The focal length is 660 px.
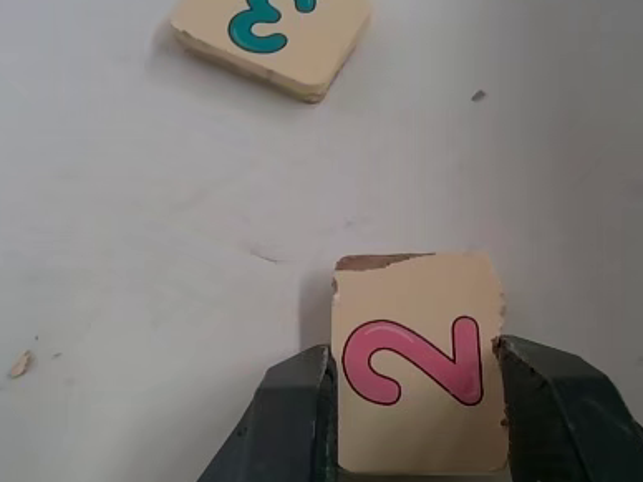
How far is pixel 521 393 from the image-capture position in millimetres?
87

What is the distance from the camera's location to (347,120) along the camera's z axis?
129 mm

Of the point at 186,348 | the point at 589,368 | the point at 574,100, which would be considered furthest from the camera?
the point at 574,100

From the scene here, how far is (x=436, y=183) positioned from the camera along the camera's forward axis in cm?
12.2

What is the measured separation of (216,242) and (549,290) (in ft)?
0.193

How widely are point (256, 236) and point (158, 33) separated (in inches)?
2.07

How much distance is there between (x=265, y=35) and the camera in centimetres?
13.5

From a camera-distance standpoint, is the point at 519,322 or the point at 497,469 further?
the point at 519,322

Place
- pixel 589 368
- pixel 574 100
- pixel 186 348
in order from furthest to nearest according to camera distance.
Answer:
pixel 574 100 > pixel 186 348 > pixel 589 368

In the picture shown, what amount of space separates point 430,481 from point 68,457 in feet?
0.177

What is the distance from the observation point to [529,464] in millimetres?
81

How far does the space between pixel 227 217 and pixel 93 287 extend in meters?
0.026

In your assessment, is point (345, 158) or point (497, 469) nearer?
point (497, 469)

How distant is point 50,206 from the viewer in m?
0.118

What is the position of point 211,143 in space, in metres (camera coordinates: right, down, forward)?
(-0.021, -0.018, 0.126)

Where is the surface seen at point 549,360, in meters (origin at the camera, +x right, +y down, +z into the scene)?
(0.031, 0.016, 0.086)

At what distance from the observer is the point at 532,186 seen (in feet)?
0.401

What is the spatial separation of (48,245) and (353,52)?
0.233 feet

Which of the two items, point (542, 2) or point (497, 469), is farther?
point (542, 2)

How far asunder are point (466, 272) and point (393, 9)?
7.1 centimetres

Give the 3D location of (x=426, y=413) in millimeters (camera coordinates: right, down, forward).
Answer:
(15, 25, 92)

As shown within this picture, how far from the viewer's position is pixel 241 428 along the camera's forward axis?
7.5 cm

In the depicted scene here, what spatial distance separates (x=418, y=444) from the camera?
0.090 m
